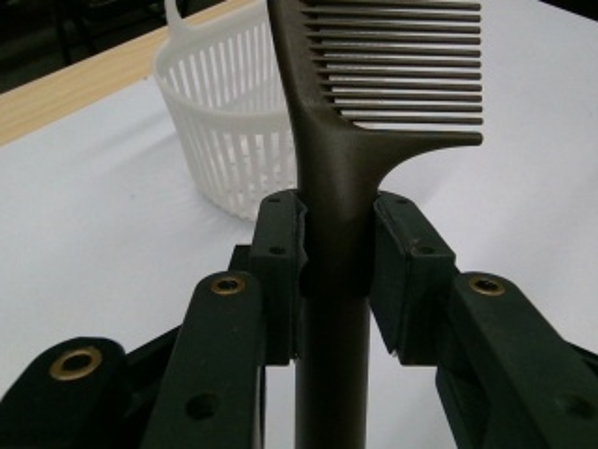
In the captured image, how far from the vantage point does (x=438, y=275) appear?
78 millimetres

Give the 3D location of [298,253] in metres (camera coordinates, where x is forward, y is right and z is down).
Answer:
(0.084, 0.000, 0.006)

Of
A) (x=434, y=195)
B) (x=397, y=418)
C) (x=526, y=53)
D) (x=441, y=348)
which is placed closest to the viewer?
(x=441, y=348)

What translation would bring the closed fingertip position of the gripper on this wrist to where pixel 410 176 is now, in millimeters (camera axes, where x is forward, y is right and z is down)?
(173, 66, -36)

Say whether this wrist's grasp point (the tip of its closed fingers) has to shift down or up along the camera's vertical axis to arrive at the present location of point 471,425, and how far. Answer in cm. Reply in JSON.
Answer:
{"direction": "down", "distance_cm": 3.1}

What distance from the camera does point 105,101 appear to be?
33.1 centimetres

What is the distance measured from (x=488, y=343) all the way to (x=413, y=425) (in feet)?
0.50

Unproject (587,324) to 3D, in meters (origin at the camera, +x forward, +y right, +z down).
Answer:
(0.220, 0.160, 0.055)

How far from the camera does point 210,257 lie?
243 millimetres

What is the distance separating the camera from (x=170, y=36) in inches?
8.23

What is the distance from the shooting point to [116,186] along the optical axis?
276 millimetres

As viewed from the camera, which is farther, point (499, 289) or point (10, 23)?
point (10, 23)

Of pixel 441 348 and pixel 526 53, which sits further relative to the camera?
pixel 526 53

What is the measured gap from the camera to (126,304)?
22.4 cm

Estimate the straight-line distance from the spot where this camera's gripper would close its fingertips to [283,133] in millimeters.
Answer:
93

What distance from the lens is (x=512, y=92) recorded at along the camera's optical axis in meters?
0.35

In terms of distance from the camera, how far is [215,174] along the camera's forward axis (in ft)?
0.75

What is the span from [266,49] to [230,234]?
0.400ft

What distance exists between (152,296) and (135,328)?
1.9cm

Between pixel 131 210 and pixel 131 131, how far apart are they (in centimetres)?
7.8

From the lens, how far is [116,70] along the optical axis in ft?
1.29

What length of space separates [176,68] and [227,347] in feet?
0.65

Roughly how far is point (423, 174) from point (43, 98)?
0.34m

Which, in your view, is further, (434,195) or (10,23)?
(10,23)

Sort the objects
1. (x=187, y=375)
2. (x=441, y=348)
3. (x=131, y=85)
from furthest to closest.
(x=131, y=85)
(x=441, y=348)
(x=187, y=375)

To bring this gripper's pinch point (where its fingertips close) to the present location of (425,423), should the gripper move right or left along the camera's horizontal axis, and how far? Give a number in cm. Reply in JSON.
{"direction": "right", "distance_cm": 4.7}

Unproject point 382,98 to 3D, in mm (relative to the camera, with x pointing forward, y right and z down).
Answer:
(99, 20, -31)
